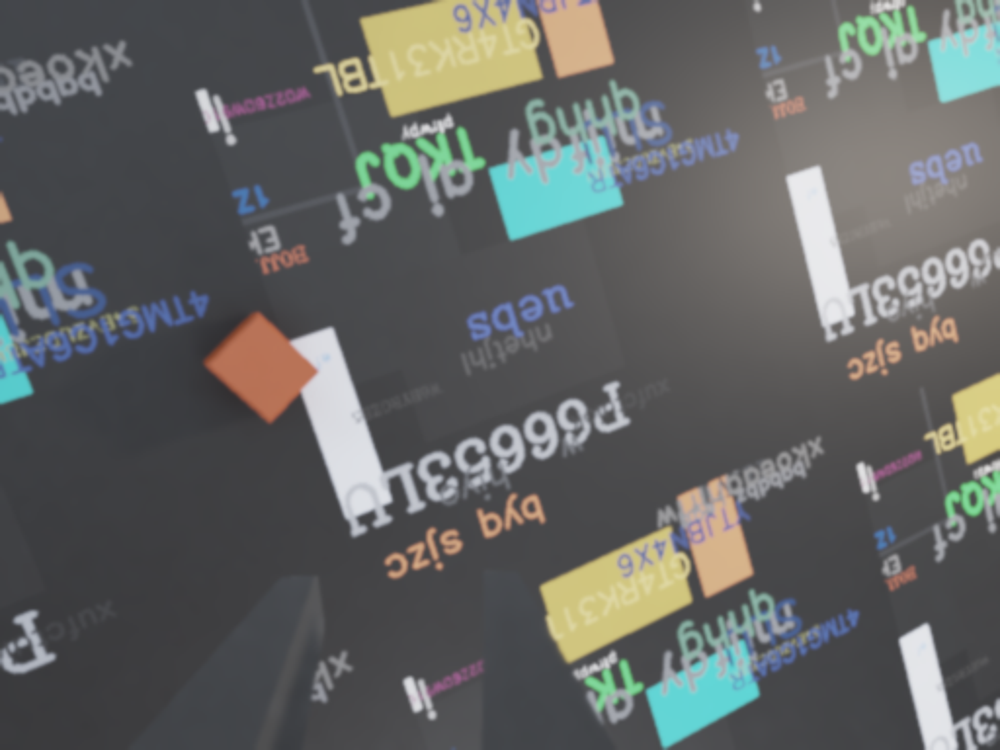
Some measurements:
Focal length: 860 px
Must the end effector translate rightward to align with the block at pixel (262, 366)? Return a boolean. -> False
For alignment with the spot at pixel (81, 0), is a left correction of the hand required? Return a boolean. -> True
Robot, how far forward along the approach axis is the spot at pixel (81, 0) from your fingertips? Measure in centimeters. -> 28.7 centimeters
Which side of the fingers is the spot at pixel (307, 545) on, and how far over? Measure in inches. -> Left by 2.7 inches
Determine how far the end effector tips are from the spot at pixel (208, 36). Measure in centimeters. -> 31.5 centimeters
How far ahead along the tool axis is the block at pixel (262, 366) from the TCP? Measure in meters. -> 0.221 meters
